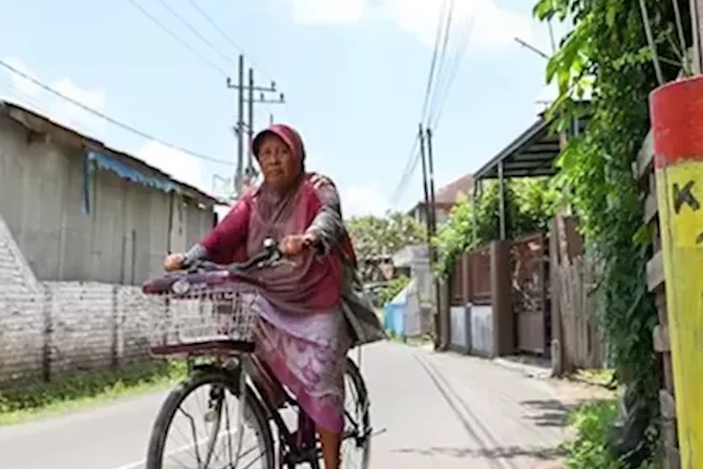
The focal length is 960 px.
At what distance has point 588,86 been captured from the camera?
4.91m

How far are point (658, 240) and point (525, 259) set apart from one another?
13777mm

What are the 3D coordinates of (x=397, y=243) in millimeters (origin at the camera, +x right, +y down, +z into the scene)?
(3001, 562, 61903)

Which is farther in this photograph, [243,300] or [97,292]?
[97,292]

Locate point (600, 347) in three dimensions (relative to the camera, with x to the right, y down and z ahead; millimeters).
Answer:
(3099, 1404, 11765)

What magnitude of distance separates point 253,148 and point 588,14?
175 centimetres

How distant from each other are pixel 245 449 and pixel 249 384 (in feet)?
0.90

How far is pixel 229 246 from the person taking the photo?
4.51m

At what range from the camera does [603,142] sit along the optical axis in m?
4.91

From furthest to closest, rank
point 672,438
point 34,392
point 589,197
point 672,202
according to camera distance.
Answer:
1. point 34,392
2. point 589,197
3. point 672,438
4. point 672,202

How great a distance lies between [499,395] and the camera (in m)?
11.0

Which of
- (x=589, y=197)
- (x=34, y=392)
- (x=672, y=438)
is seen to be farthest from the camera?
(x=34, y=392)

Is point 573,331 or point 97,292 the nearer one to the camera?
point 573,331

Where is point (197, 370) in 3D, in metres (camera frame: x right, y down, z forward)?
(-0.61, 0.54, 3.87)

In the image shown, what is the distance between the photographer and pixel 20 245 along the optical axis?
46.0 ft

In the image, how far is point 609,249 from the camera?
5.01 m

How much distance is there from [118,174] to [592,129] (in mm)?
13645

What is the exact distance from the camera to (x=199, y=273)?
3.75 metres

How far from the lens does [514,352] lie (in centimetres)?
1898

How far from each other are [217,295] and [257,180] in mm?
989

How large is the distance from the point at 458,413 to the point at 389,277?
48.6m

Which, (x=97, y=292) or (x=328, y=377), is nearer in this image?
(x=328, y=377)

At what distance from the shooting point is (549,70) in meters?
4.90
